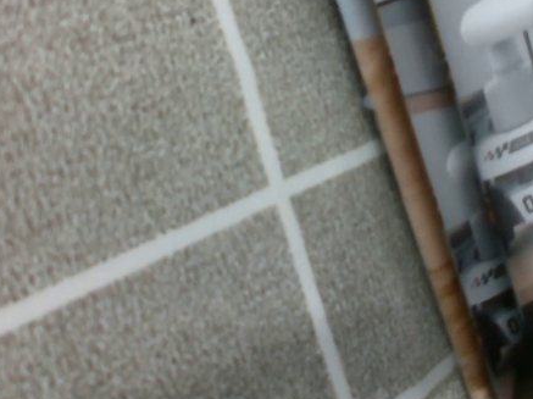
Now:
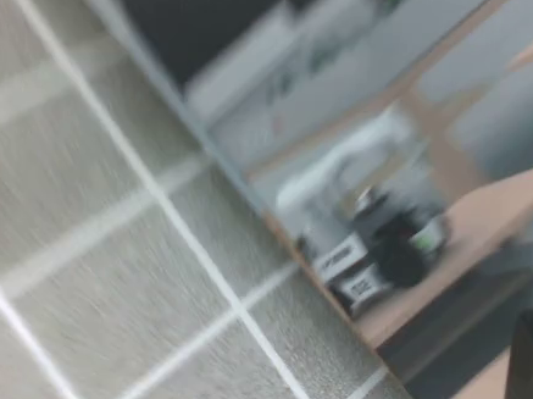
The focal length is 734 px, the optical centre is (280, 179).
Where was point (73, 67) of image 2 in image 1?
out of view
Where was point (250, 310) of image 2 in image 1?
[296, 200]
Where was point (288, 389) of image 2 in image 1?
[320, 360]
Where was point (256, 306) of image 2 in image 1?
[306, 197]
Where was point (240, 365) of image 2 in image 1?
[259, 295]
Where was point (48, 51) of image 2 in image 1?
out of view
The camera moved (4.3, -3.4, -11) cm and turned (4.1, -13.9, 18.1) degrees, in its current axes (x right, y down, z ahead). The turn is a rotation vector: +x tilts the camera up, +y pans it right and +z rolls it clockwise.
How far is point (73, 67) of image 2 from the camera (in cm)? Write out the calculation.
Match in image 1: out of view, so can't triangulate
Depth by eye: about 23.3 cm
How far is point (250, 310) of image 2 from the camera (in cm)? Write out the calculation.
Match in image 1: (296, 200)
Lens distortion: small
With the camera's turn undone = (296, 200) rotated by (-4.1, 13.9, -18.1) degrees = (491, 219)
Shift in x = 491 - 250 = 241 px
Pixels from centre = 491 - 280 = 211 px
Depth = (focal length * move right - pixels from centre * move ahead) / shift = (734 * 4.3 - 211 * (-11)) / 241 = (3156.2 - (-2321)) / 241 = 5477.2 / 241 = 22.7 cm
